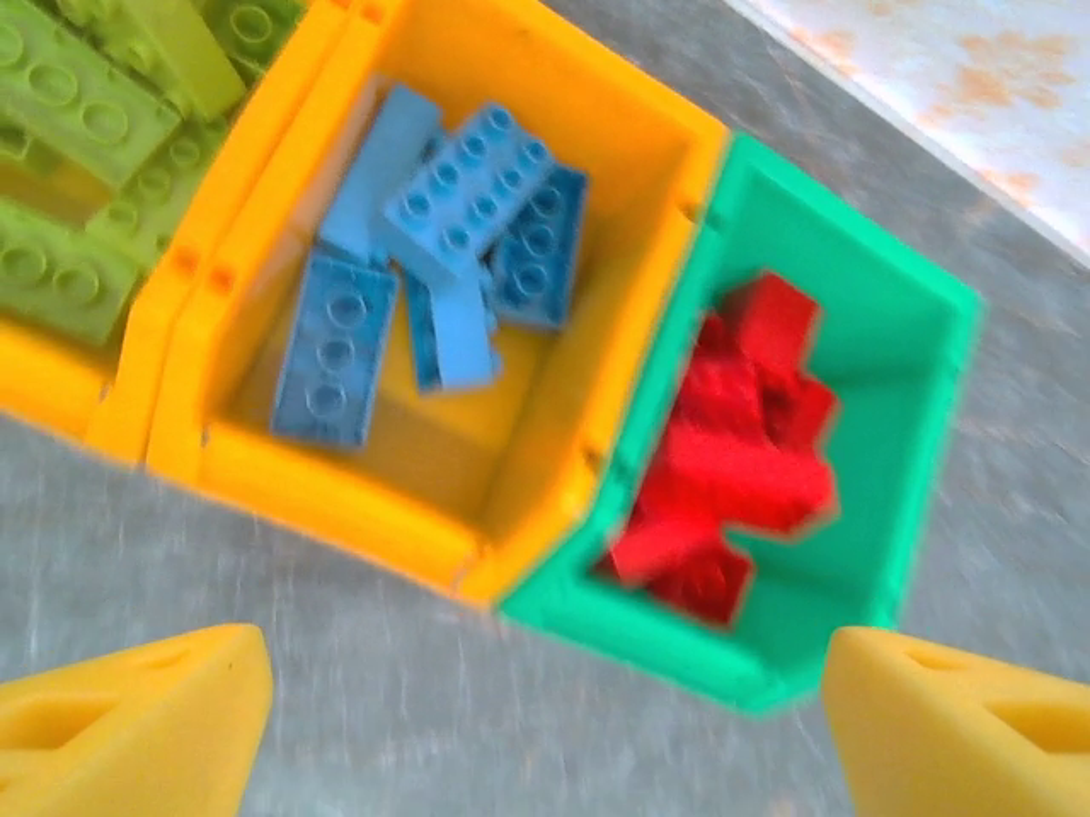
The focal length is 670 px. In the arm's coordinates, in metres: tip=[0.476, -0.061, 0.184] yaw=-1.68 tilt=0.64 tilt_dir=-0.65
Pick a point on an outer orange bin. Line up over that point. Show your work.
Outer orange bin: at (51, 383)
Going straight down, the gripper lands at: (404, 552)
Offset right in the image ≈ -0.099 m
Offset up in the image ≈ 0.052 m
Image right, in the arm's axes = (cos(yaw), sin(yaw)) = (cos(-1.68), sin(-1.68)) = (-0.109, -0.994)
Image up, in the arm's axes = (-sin(yaw), cos(yaw)) = (0.994, -0.109)
Move = offset right × image right + offset up × image up = -0.099 × (-0.109, -0.994) + 0.052 × (0.994, -0.109) = (0.062, 0.093) m
Goal = tip + move = (0.476, -0.061) + (0.062, 0.093) = (0.538, 0.032) m
Distance to move = √(0.062² + 0.093²) = 0.112 m
Lined up before the move (within 0.02 m)? 0.112 ≥ 0.02, so no
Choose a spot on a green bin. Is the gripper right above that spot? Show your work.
Green bin: at (818, 223)
Going straight down, the gripper lands at: (404, 552)
Offset right in the image ≈ 0.142 m
Offset up in the image ≈ 0.113 m
Image right, in the arm's axes = (cos(yaw), sin(yaw)) = (cos(-1.68), sin(-1.68)) = (-0.109, -0.994)
Image up, in the arm's axes = (-sin(yaw), cos(yaw)) = (0.994, -0.109)
Move = offset right × image right + offset up × image up = 0.142 × (-0.109, -0.994) + 0.113 × (0.994, -0.109) = (0.097, -0.153) m
Goal = tip + move = (0.476, -0.061) + (0.097, -0.153) = (0.573, -0.214) m
Distance to move = √(0.097² + (-0.153)²) = 0.181 m
Lined up (within 0.02 m)? 0.181 ≥ 0.02, so no
